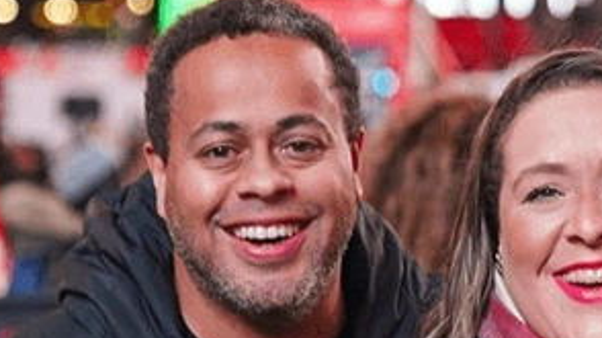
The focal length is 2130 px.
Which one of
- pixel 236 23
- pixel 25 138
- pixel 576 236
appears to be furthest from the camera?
pixel 25 138

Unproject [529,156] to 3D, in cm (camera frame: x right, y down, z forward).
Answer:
(40, -2, 374)

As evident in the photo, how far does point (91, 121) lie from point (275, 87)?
40.1ft

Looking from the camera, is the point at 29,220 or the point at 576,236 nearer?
the point at 576,236

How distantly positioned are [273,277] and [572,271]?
712mm

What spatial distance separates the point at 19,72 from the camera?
2000 centimetres

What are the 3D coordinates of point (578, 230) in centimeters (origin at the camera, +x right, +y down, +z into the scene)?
(47, 10, 361)

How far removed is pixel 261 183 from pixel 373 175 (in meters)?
2.42

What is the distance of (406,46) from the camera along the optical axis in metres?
13.8

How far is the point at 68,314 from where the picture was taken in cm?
427

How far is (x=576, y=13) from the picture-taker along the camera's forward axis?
24063 mm

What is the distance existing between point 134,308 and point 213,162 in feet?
1.09

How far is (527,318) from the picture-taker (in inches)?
147

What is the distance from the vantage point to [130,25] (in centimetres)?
6585

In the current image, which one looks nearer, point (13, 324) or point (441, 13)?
point (13, 324)

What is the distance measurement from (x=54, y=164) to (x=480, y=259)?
1361 cm

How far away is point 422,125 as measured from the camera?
648 cm

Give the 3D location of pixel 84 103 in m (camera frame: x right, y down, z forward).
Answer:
(-1.72, -0.52, 17.14)

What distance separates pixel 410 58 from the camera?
46.0ft

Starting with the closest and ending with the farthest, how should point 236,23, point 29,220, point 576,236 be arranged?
point 576,236, point 236,23, point 29,220

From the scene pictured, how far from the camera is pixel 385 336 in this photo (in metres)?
4.40

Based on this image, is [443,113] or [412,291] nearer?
[412,291]

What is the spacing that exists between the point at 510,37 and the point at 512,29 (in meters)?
0.60
